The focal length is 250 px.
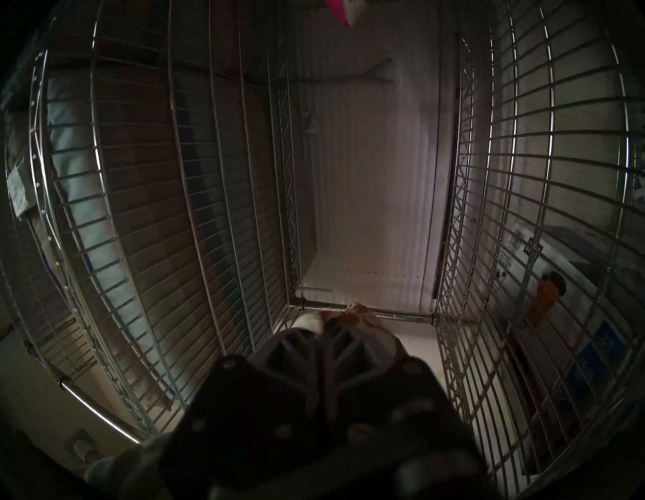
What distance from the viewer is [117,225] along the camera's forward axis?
197mm

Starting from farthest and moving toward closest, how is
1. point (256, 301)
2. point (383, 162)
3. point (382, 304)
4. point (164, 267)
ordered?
point (382, 304) → point (383, 162) → point (256, 301) → point (164, 267)

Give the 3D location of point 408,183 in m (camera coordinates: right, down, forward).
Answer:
(0.227, -0.169, 0.633)

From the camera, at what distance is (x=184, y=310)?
0.932 ft

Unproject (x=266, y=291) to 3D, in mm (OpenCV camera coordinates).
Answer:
(-108, 86, 485)

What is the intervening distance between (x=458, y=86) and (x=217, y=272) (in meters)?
0.644

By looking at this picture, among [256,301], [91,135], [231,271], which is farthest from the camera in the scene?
[256,301]

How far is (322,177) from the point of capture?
67.3 cm

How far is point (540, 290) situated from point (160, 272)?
1.319 ft

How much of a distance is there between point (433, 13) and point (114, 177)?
70.3 cm

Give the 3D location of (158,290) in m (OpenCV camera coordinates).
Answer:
(-0.173, 0.045, 0.245)

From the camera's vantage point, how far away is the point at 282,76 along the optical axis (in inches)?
19.14

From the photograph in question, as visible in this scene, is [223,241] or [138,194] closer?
[138,194]

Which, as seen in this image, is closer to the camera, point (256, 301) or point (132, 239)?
point (132, 239)

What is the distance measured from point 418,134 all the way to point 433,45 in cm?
21.0

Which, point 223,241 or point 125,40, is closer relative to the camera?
point 125,40

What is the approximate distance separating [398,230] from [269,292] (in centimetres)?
40.1

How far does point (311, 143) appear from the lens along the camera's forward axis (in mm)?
641

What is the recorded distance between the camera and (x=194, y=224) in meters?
0.289

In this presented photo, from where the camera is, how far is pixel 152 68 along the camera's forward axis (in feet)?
0.674

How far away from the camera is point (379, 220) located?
69.0cm

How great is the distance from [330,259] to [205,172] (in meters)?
0.519

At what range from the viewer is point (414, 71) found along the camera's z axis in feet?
1.716
